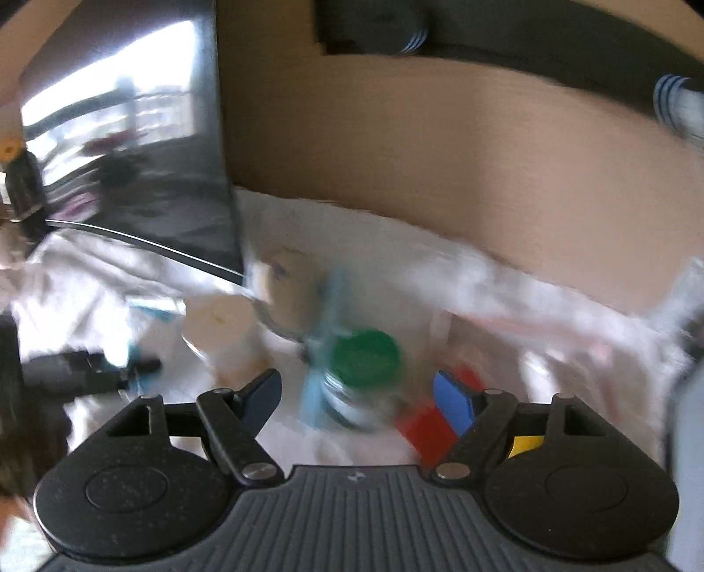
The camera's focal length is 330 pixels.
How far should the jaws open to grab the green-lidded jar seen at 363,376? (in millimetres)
Roughly 59 millimetres.

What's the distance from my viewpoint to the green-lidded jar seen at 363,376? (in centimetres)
Its depth is about 25.6 centimetres.

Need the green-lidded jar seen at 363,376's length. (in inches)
Somewhere around 3.4 inches.

